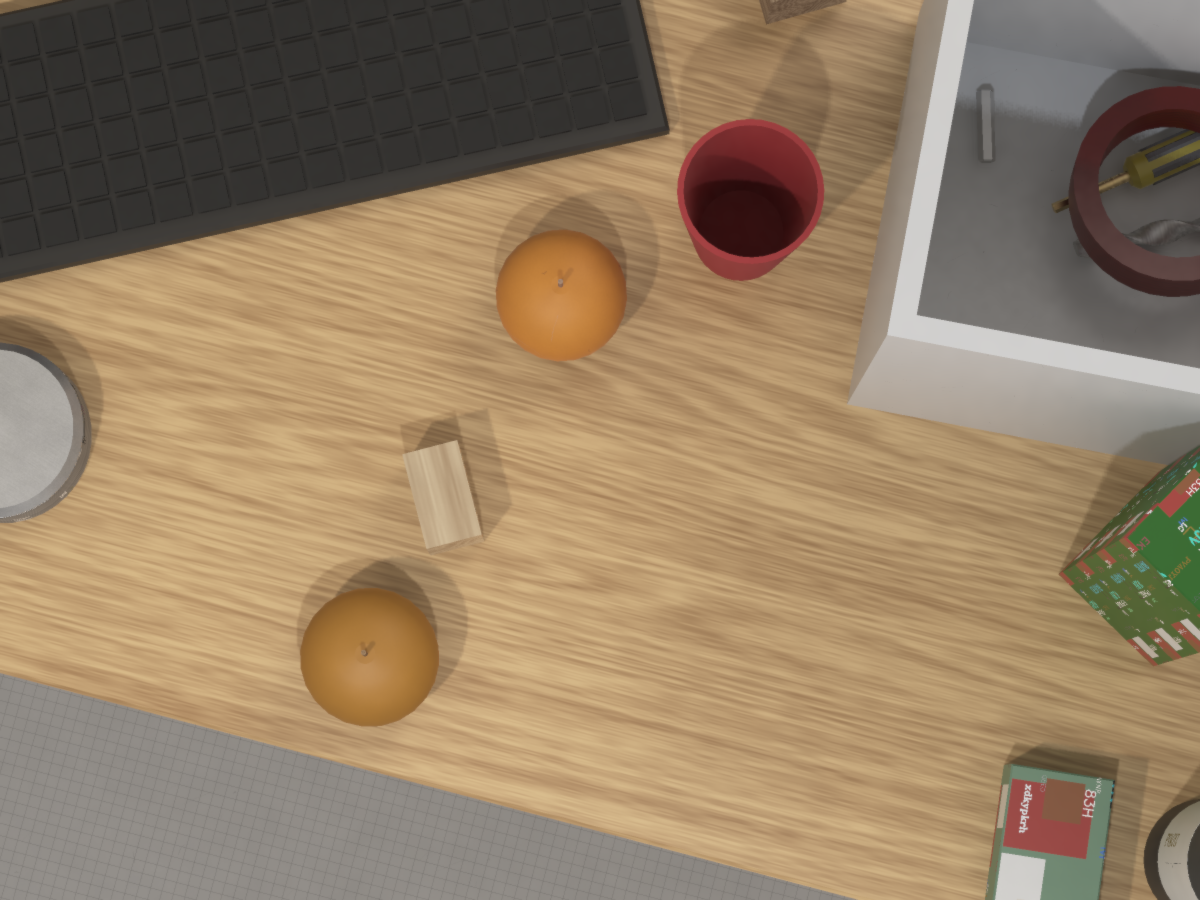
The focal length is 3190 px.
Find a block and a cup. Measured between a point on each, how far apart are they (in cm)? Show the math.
Block: at (443, 497), depth ~ 152.2 cm
Cup: at (749, 197), depth ~ 157.3 cm
Gap in the image plane ~ 20.9 cm
Depth gap = 157.3 - 152.2 = 5.1 cm
Straight-line distance = sqrt(gap in the image plane**2 + depth gap**2) = sqrt(20.9**2 + 5.1**2) = 21.5 cm
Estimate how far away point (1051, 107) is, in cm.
158.0
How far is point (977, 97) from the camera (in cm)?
157.6
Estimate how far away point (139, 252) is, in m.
1.574
